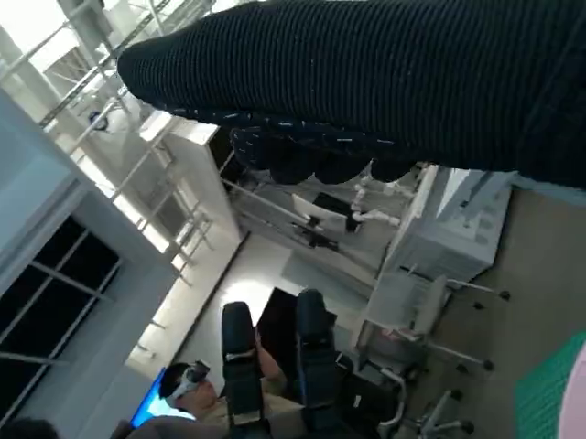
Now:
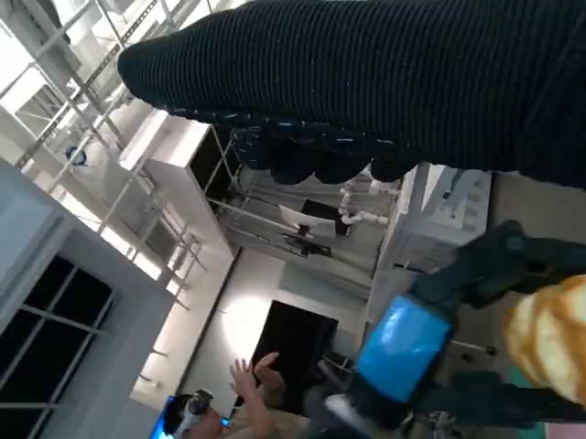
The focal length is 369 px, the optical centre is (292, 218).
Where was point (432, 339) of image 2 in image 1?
moved
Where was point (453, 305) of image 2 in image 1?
moved
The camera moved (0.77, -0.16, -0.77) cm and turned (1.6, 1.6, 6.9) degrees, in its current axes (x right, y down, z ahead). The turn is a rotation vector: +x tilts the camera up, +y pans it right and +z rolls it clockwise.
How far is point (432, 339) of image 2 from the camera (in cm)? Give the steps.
In image 1: it moved, so can't triangulate
Estimated depth ≈ 18.3 cm
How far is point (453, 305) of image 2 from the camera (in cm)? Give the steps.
In image 1: it moved, so can't triangulate
Estimated depth ≈ 18.9 cm
